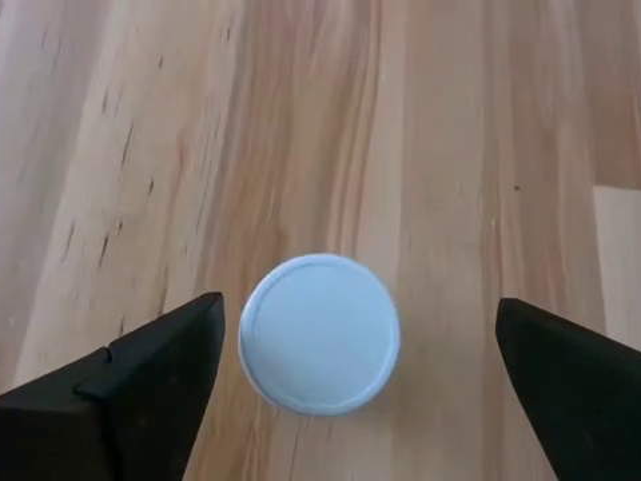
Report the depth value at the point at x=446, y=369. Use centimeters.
Depth: 16.3 centimeters.

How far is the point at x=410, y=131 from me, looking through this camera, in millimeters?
189 millimeters.

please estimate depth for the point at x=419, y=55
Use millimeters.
The point at x=419, y=55 sits about 201 millimeters away.

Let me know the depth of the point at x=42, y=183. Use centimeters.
The depth is 16.9 centimeters.

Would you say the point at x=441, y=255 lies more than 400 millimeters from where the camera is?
No.

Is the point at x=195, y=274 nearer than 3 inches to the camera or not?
No.

